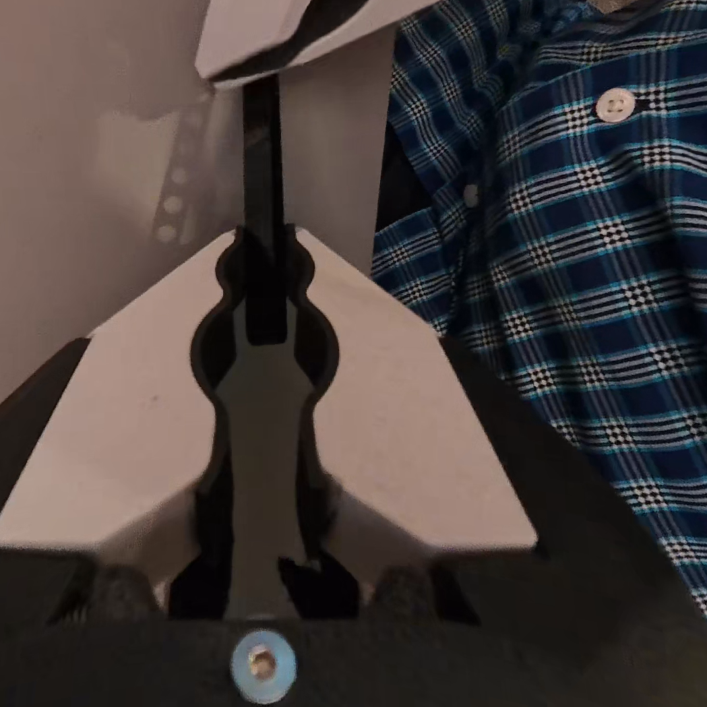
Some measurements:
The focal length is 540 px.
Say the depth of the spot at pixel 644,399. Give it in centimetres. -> 18.2 cm.
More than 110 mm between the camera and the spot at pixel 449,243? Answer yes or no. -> Yes.
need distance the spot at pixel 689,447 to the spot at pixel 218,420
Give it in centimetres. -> 15.5 cm.
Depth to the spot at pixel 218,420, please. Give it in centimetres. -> 7.8 cm.
